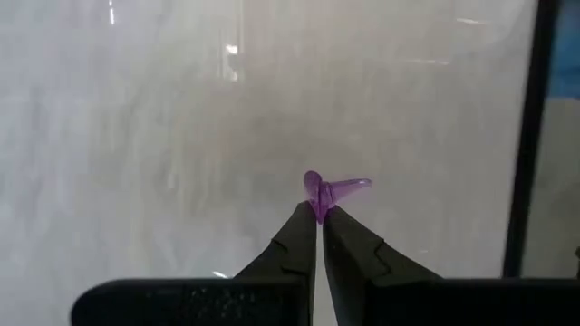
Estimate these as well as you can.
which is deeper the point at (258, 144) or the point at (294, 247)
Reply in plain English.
In this photo, of the point at (258, 144) and the point at (294, 247), the more distant one is the point at (258, 144).
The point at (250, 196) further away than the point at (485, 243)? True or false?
False.
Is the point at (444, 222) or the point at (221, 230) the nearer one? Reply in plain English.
Of the point at (444, 222) and the point at (221, 230), the lower depth value goes to the point at (221, 230).
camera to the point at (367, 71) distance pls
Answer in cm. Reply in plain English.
The estimated depth of the point at (367, 71) from the camera is 12.1 cm.
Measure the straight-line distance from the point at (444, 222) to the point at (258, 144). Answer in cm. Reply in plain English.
The estimated distance from the point at (258, 144) to the point at (444, 222) is 10.1 cm.
